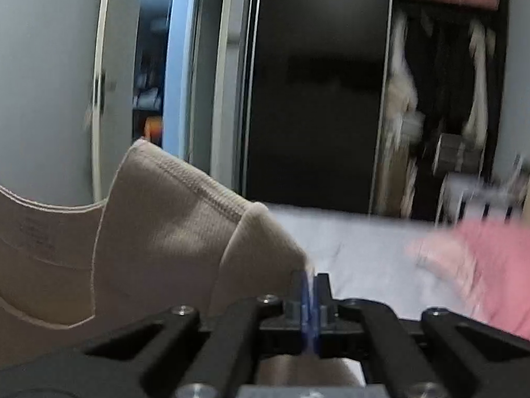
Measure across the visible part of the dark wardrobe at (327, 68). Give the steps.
Real size ≈ 93.1 cm
Endpoints: (249, 62), (384, 74)
Apparent size = √((384 - 249)² + (74 - 62)²) = 136 px
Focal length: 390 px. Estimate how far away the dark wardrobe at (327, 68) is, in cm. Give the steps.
Depth = focal length · real size / apparent size = 390 · 93.1 / 136 = 267.0 cm
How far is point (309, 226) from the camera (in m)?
1.67
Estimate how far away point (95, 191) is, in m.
2.13
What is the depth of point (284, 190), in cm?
276.2
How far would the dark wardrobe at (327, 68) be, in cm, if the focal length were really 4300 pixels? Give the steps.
Depth = focal length · real size / apparent size = 4300 · 93.1 / 136 = 2943.6 cm
